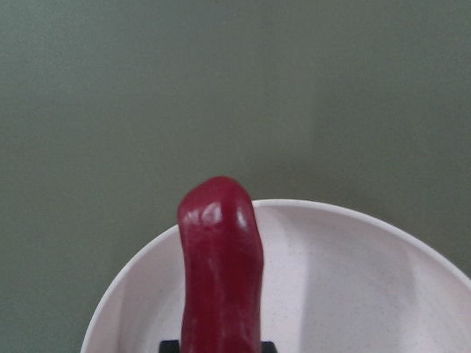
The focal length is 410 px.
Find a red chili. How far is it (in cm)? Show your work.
Location: (222, 249)
Endpoints: (185, 266), (262, 264)
Apparent size = sqrt((262 - 185)^2 + (266 - 264)^2) = 77 px
Real size ≈ 2.7 cm
Depth = focal length * real size / apparent size = 410 * 2.7 / 77 = 14.4 cm
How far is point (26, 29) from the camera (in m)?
0.253
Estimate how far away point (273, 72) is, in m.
0.218
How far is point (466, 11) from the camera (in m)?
0.198
